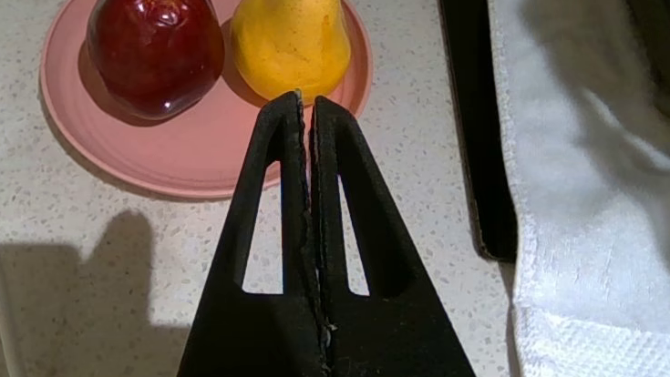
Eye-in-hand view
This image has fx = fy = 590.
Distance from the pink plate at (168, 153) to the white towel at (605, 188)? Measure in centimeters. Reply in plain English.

~25.2 centimeters

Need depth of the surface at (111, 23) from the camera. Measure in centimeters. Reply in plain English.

Close to 27.3 centimeters.

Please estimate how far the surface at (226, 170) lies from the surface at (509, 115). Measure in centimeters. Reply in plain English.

Estimated: 18.3 centimeters.

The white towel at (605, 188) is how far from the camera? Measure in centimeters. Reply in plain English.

The camera is 36.9 centimeters from the white towel at (605, 188).

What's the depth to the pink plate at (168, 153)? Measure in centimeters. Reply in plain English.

About 32.4 centimeters from the camera.

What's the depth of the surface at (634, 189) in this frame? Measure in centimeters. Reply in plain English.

It's about 36.9 centimeters away.

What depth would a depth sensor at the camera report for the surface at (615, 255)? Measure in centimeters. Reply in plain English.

I'd say 34.5 centimeters.

